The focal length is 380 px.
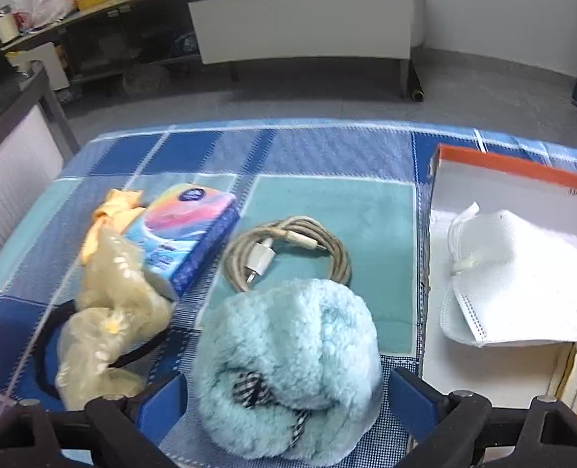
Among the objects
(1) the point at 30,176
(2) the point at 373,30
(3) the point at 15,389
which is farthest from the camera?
(2) the point at 373,30

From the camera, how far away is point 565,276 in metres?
0.135

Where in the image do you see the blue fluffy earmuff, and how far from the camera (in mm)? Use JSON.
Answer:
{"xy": [290, 366], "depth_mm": 115}

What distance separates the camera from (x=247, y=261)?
0.694ft

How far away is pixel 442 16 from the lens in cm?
120.3

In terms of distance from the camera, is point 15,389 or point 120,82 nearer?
point 15,389

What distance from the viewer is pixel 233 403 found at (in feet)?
0.413

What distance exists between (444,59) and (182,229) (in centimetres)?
148.1

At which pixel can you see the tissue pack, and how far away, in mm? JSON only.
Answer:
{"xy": [189, 237], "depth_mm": 209}

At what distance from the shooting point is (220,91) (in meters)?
1.296

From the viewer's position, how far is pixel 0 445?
57 mm

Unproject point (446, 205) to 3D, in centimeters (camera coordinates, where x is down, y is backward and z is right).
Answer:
(-2.0, -22.7, 9.9)

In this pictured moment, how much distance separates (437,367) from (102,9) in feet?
4.578

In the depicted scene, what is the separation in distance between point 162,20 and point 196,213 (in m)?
1.200

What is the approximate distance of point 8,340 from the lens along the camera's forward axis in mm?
201

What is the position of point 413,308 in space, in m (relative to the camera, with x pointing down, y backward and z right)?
(0.037, -0.189, 0.065)

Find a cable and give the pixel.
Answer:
(290,245)

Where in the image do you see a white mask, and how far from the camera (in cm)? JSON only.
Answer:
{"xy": [522, 278], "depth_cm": 13.2}

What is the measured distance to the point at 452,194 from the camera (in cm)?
22.1

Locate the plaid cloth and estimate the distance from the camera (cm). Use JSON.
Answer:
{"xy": [326, 154], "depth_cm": 29.4}

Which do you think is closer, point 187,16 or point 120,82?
point 187,16

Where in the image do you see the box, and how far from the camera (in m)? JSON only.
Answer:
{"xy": [558, 180], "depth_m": 0.189}

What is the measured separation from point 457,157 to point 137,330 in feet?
0.634
